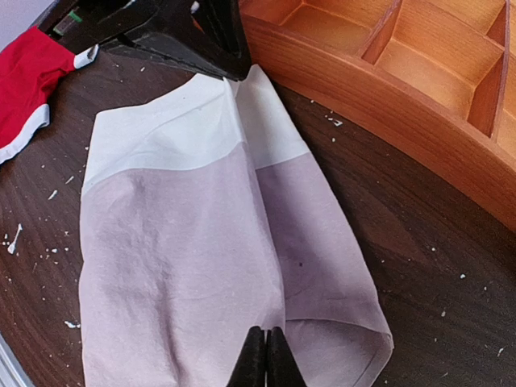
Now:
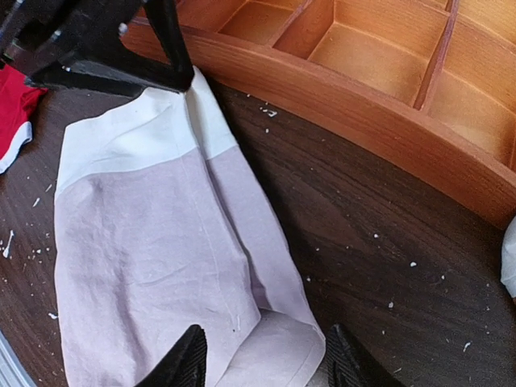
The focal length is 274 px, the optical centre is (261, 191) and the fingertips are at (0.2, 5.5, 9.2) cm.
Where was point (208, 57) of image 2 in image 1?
[278, 56]
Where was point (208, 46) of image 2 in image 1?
[286, 45]
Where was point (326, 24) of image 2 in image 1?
[386, 40]
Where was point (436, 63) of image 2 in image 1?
[499, 95]
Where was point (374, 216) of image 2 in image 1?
[432, 231]
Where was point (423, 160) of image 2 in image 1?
[481, 182]
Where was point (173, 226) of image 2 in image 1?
[222, 237]
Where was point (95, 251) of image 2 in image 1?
[133, 260]
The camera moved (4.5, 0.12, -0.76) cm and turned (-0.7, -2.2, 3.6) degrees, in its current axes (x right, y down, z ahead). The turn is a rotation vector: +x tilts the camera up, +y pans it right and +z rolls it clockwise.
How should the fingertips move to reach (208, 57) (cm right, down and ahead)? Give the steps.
In image 1: (278, 56)
Lens distortion: too large to triangulate
Depth: about 15.7 cm
Right of the camera: about -3.4 cm
Down from the camera: about -8.5 cm
From the fingertips = (right, down, depth) - fingertips = (-3.4, -8.5, 15.7) - (0.2, 5.5, 9.2) = (-3.6, -14.0, 6.5) cm
Is that point where the fingertips would close? no
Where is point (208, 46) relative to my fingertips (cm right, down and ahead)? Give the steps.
In image 1: (286, 45)
Lens distortion: too large to triangulate
Depth: about 14.3 cm
Right of the camera: about -3.1 cm
Down from the camera: about -8.5 cm
From the fingertips = (right, down, depth) - fingertips = (-3.1, -8.5, 14.3) - (0.2, 5.5, 9.2) = (-3.3, -14.0, 5.1) cm
Is that point where the fingertips would close? no
